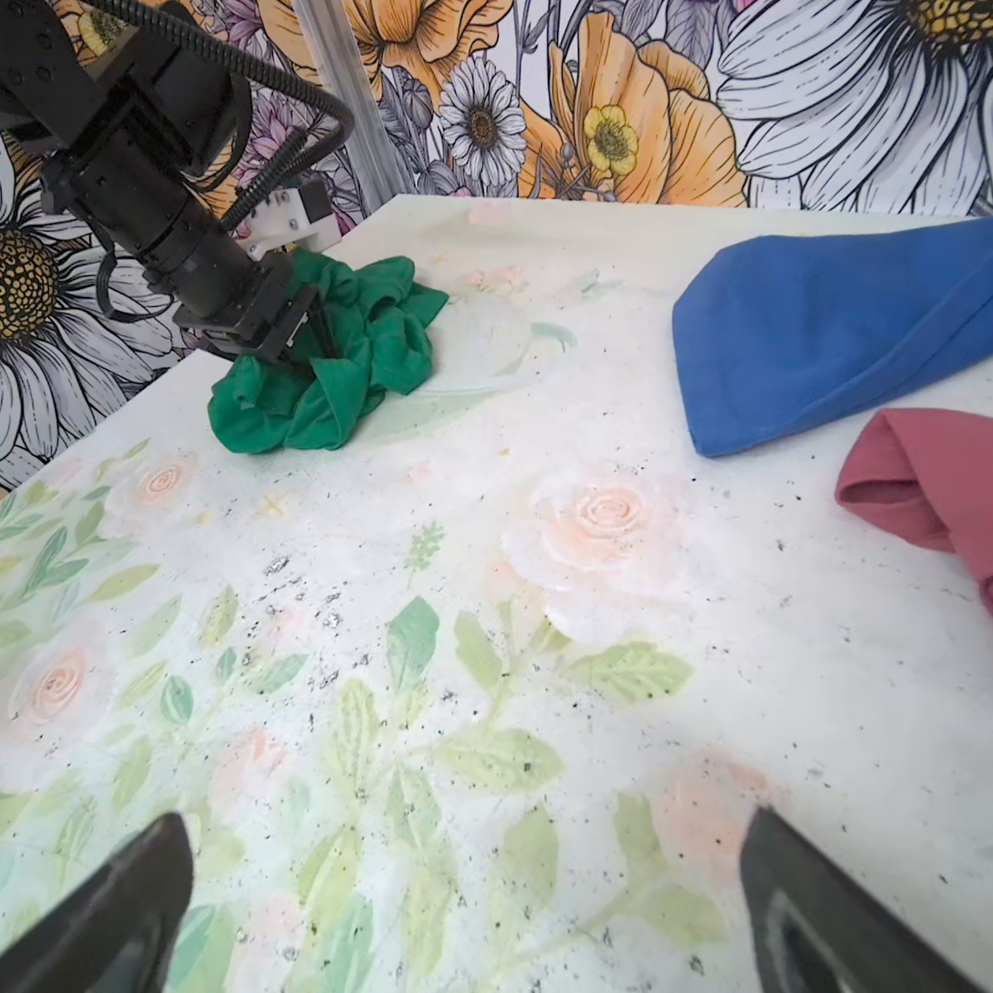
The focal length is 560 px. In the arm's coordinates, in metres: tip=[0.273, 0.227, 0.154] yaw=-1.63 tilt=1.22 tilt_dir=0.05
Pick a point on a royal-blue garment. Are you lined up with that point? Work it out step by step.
Royal-blue garment: at (813, 325)
Spot straight below the gripper: (584, 954)
Gap right in the image ≈ 0.183 m
Gap up in the image ≈ 0.275 m
Image right, in the arm's axes = (cos(yaw), sin(yaw)) = (cos(-1.63), sin(-1.63)) = (-0.059, -0.998)
Image up, in the arm's axes = (-sin(yaw), cos(yaw)) = (0.998, -0.059)
Move = gap right * image right + gap up * image up = 0.183 * (-0.059, -0.998) + 0.275 * (0.998, -0.059) = (0.264, -0.199) m
Goal = tip + move = (0.273, 0.227) + (0.264, -0.199) = (0.537, 0.028) m
Length of the move = sqrt(0.264^2 + (-0.199)^2) = 0.331 m
Lined up (within 0.02 m)? 0.331 >= 0.02, so no
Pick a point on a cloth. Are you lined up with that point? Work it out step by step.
Cloth: at (273, 408)
Spot straight below the gripper: (584, 954)
Gap right in the image ≈ -0.190 m
Gap up in the image ≈ 0.333 m
Image right, in the arm's axes = (cos(yaw), sin(yaw)) = (cos(-1.63), sin(-1.63)) = (-0.059, -0.998)
Image up, in the arm's axes = (-sin(yaw), cos(yaw)) = (0.998, -0.059)
Move = gap right * image right + gap up * image up = -0.190 * (-0.059, -0.998) + 0.333 * (0.998, -0.059) = (0.344, 0.170) m
Goal = tip + move = (0.273, 0.227) + (0.344, 0.170) = (0.617, 0.397) m
Length of the move = sqrt(0.344^2 + 0.170^2) = 0.384 m
Lined up (within 0.02 m)? 0.384 >= 0.02, so no
